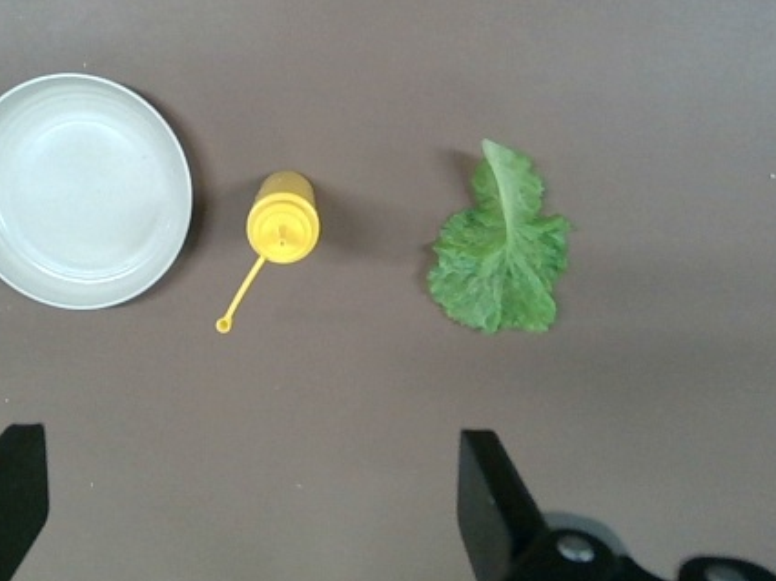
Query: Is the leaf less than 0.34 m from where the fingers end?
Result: no
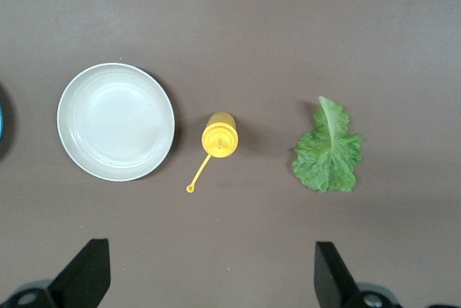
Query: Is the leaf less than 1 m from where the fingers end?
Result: yes
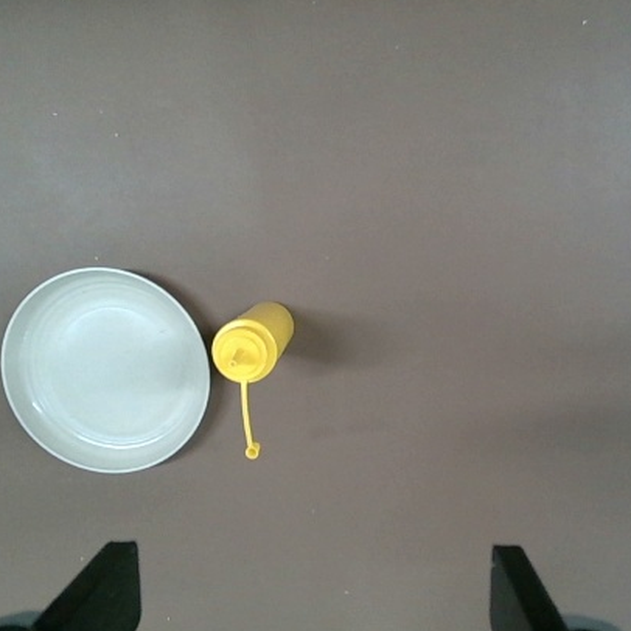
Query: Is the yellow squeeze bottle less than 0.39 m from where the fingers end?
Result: yes
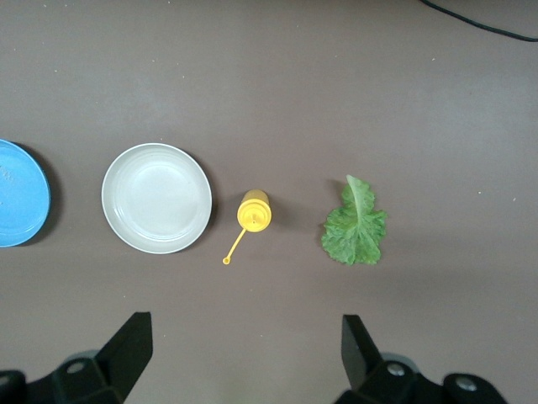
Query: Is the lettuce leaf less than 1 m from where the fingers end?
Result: yes
